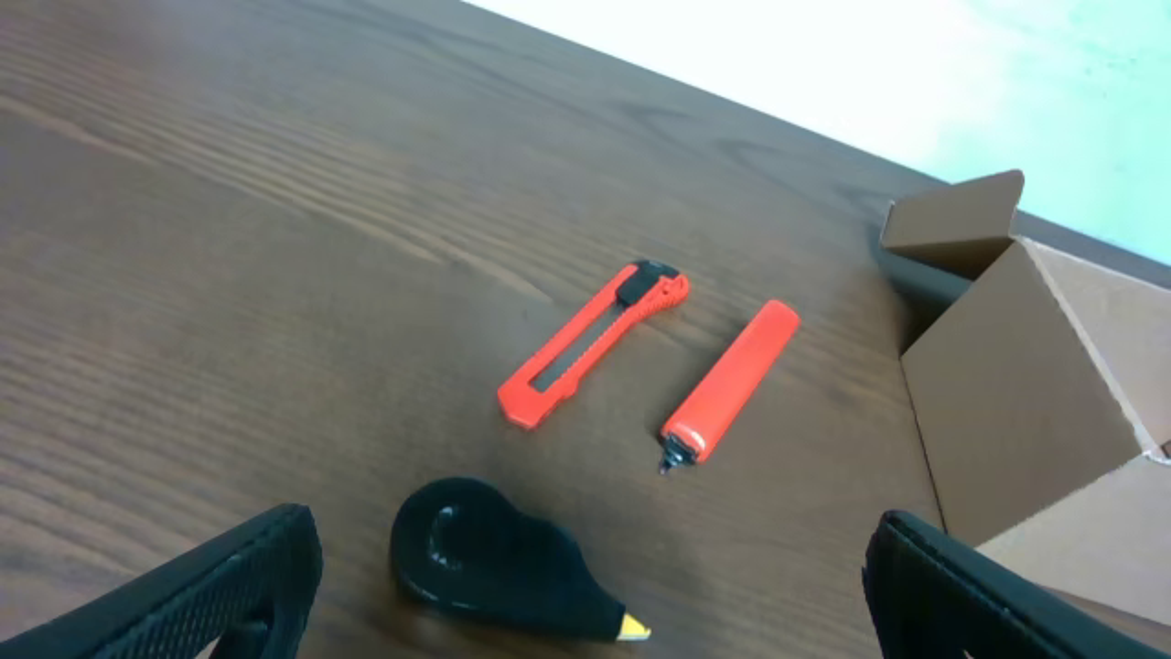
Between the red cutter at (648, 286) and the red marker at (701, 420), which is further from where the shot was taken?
red cutter
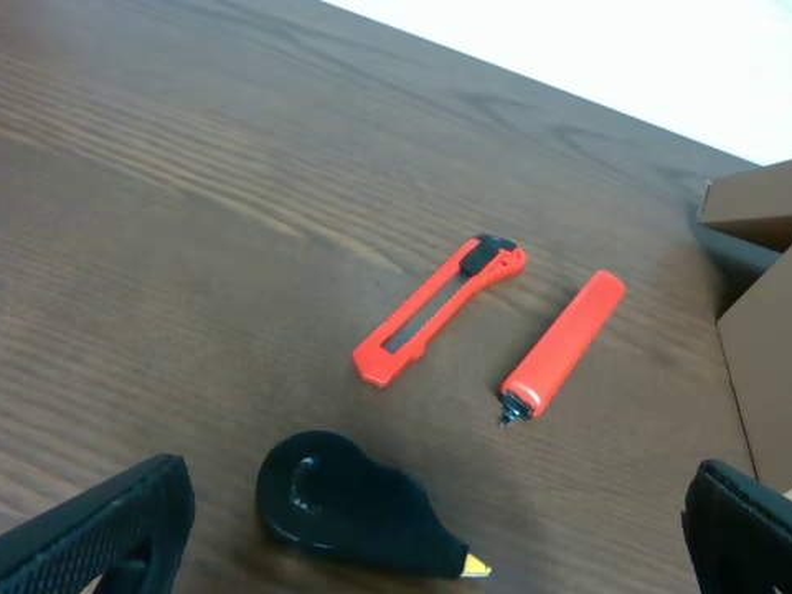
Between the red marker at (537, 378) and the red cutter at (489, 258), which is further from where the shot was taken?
red cutter
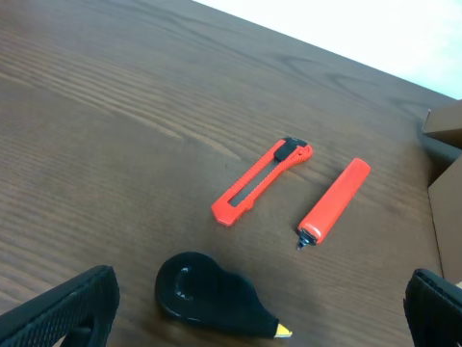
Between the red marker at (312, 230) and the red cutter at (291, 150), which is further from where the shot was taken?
red cutter
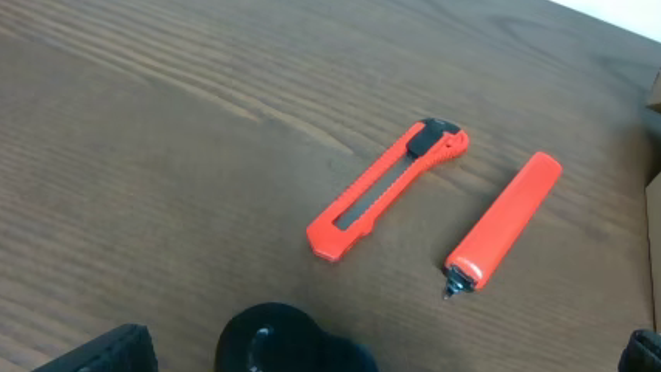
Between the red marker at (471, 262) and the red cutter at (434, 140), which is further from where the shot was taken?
red cutter
